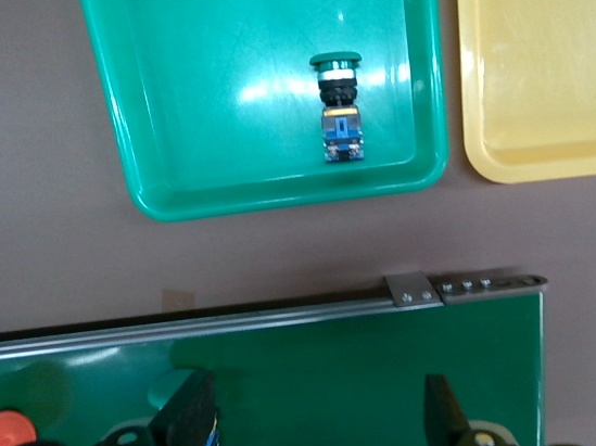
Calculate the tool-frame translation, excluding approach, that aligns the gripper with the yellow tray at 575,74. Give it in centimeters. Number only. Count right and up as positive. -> [19.3, 16.9]
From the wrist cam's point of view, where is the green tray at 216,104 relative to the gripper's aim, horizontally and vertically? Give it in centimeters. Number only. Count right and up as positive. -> [-9.4, 14.5]
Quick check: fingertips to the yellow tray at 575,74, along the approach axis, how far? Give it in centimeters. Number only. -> 18.8
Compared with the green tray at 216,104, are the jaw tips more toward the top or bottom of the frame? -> bottom
